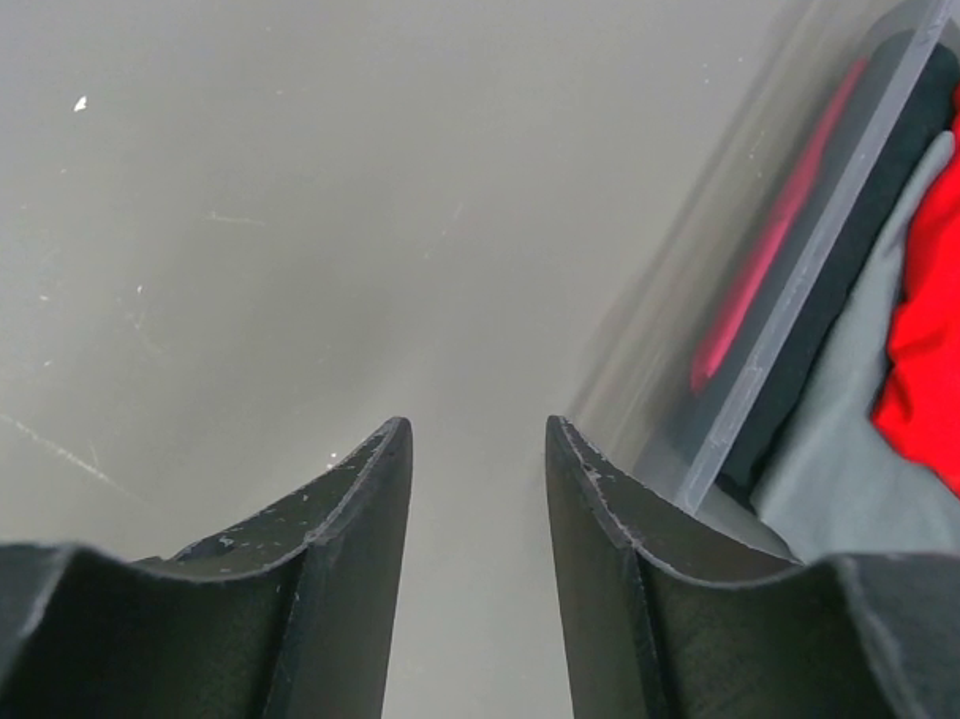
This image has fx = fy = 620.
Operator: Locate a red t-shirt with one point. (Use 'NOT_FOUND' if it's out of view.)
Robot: x=952, y=342
